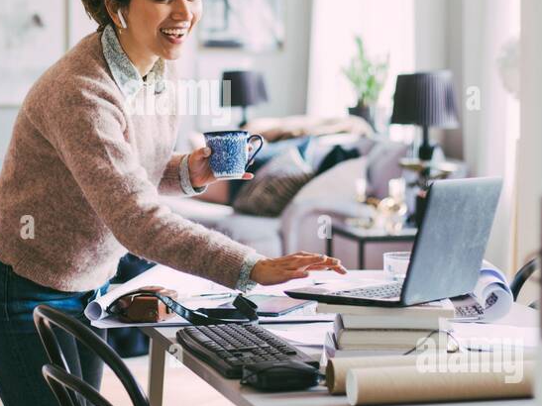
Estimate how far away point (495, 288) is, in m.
2.332
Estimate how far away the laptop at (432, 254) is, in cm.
205.7
